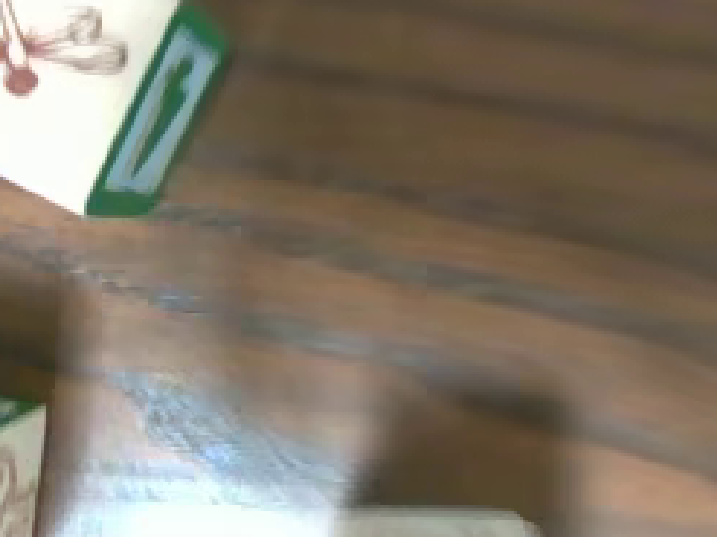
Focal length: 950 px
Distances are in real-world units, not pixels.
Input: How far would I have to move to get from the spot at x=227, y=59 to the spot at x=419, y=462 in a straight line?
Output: 2.7 inches
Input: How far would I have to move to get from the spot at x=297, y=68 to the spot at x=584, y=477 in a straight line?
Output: 3.1 inches
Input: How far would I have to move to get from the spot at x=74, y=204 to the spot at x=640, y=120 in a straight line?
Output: 3.3 inches
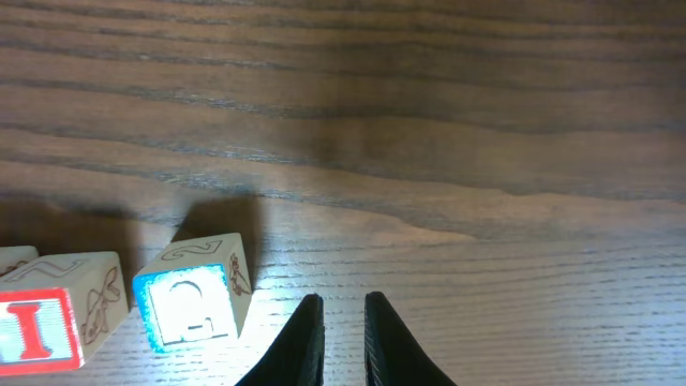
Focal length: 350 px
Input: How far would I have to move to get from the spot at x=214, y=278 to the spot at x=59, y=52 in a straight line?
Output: 3.9 inches
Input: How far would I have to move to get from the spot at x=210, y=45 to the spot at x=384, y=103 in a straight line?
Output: 2.7 inches
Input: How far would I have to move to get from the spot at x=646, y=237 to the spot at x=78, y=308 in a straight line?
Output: 9.1 inches
